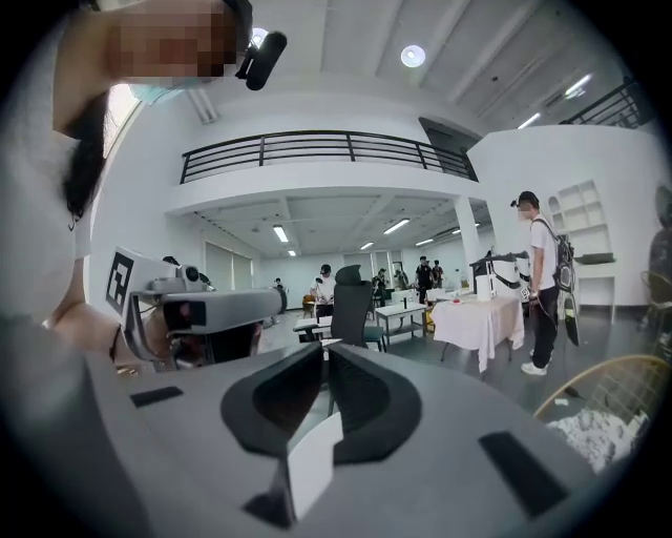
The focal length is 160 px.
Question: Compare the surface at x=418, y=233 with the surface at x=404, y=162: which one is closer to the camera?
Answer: The closer one is the surface at x=404, y=162.

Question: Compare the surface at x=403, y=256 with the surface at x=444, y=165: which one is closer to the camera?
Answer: The closer one is the surface at x=444, y=165.

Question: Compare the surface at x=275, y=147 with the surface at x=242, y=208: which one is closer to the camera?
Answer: The closer one is the surface at x=275, y=147.

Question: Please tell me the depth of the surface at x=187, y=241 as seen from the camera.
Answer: Depth: 2.35 m.

